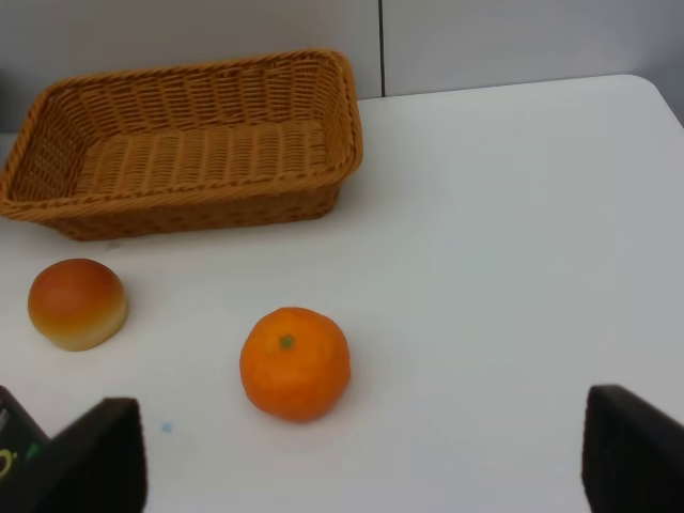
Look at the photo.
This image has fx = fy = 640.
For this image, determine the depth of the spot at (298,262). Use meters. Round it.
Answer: ~0.52 m
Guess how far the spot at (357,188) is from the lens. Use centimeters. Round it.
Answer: ~58 cm
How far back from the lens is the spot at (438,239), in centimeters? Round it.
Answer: ~52 cm
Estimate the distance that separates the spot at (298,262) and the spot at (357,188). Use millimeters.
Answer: ~99 mm
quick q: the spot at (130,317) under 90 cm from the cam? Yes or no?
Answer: Yes
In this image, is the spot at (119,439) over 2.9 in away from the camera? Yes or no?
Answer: Yes
